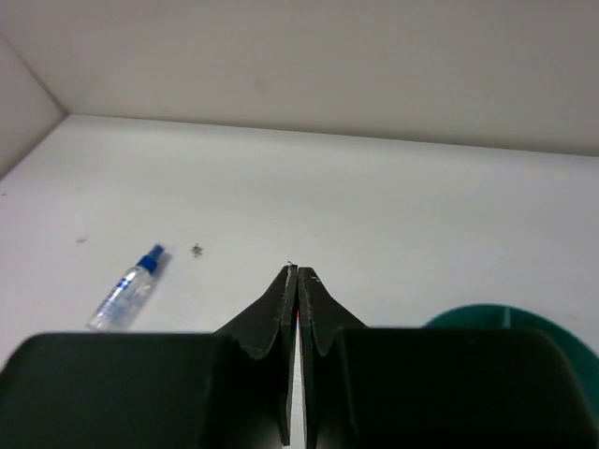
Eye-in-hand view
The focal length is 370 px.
(1) Could you estimate how far the point at <153, 420> is from the camera?
Solution: 2.9 cm
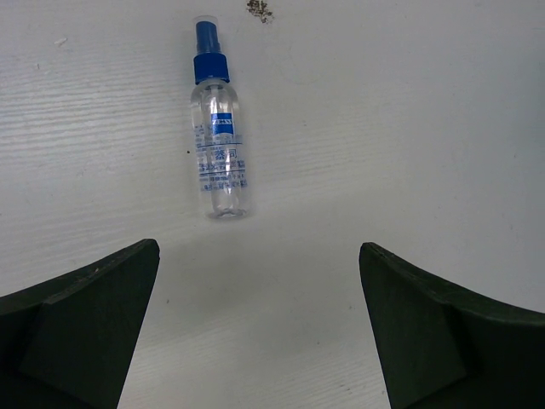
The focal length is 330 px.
(2) Could you estimate how far the point at <442, 66> is from the camera?
Solution: 28.5 cm
